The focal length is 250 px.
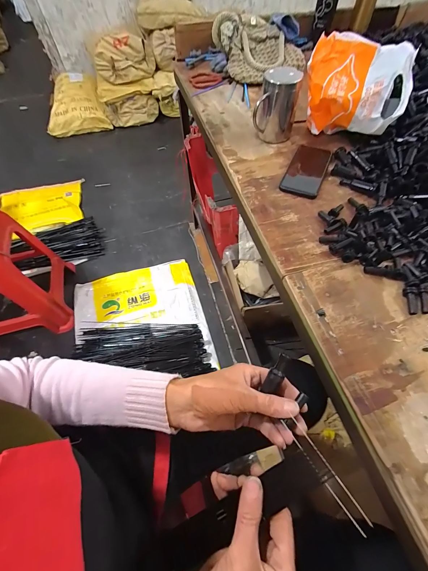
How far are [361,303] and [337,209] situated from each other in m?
0.186

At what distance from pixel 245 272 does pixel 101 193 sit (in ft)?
3.694

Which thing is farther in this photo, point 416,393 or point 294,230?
point 294,230

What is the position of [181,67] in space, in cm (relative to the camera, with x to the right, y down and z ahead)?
(-10.2, -68.6, 80.4)

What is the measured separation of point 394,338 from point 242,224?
53.5 centimetres

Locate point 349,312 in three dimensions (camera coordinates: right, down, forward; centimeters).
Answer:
(19.4, 3.9, 36.5)

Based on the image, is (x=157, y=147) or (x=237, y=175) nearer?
(x=237, y=175)

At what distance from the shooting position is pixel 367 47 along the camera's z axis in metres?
0.492

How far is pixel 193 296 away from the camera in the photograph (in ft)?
3.953

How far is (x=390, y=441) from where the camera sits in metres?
0.282

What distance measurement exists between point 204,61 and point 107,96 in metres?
1.318

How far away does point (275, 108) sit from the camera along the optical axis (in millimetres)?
549

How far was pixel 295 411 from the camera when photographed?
0.254 meters

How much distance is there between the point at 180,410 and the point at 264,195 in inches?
15.84

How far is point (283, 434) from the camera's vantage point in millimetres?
258

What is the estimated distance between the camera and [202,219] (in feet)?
4.115

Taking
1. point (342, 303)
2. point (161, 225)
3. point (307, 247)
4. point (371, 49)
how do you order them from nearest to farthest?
point (342, 303) → point (307, 247) → point (371, 49) → point (161, 225)

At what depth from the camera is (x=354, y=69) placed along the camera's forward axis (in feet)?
1.657

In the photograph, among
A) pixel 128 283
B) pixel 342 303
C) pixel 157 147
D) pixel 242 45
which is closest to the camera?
pixel 342 303

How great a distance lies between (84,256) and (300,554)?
1.355m

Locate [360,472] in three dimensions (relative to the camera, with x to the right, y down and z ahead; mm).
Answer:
(477, 607, 830)

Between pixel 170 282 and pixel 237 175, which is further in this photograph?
pixel 170 282

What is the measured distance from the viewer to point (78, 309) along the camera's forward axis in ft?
3.817
